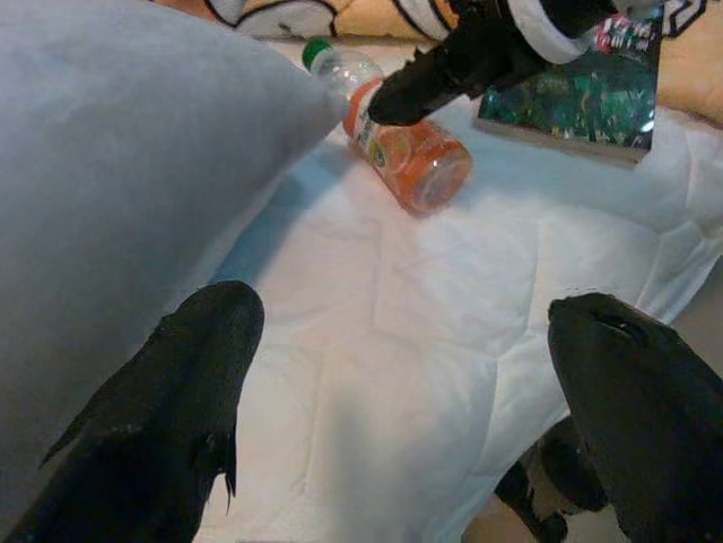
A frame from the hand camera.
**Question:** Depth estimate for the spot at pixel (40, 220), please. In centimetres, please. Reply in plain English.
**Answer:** The spot at pixel (40, 220) sits 17.4 cm from the camera.

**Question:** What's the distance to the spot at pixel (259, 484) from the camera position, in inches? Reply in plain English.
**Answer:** The camera is separated from the spot at pixel (259, 484) by 10.0 in.

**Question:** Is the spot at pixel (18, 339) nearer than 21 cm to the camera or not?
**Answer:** Yes.

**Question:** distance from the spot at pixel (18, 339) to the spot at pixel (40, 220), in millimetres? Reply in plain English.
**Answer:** From the spot at pixel (18, 339) to the spot at pixel (40, 220) it is 44 mm.

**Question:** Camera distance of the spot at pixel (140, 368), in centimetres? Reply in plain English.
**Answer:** The camera is separated from the spot at pixel (140, 368) by 6.7 cm.

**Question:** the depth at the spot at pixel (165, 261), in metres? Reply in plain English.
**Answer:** Relative to the camera, the spot at pixel (165, 261) sits at a depth of 0.218 m.

